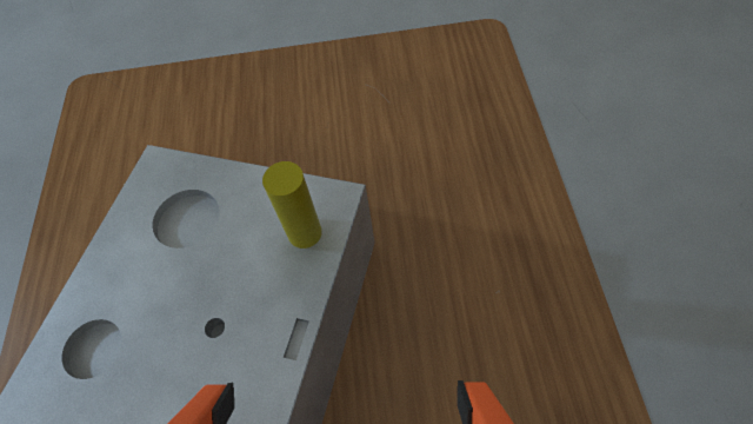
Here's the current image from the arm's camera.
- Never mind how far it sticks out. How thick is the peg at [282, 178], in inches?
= 0.7
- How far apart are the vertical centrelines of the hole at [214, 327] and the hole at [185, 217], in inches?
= 2.6
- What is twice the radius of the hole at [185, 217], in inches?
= 1.4
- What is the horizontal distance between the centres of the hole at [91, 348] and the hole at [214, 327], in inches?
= 2.3
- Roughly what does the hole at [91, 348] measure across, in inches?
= 1.1
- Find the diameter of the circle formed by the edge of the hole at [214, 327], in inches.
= 0.4
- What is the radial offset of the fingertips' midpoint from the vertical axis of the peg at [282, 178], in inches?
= 3.9
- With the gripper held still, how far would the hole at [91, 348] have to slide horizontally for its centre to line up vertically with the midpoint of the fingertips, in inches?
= 5.3
